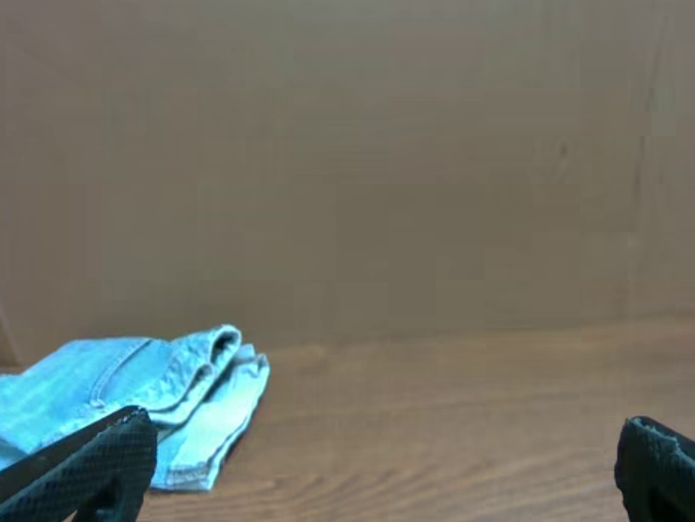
Which of the spot at (562, 491) and the spot at (21, 361) is at the greater distance from the camera? the spot at (21, 361)
Which has the larger depth value, the spot at (133, 256) or the spot at (452, 428)? the spot at (133, 256)
Which is farther away in this picture, the spot at (686, 464) or the spot at (215, 379)? the spot at (215, 379)
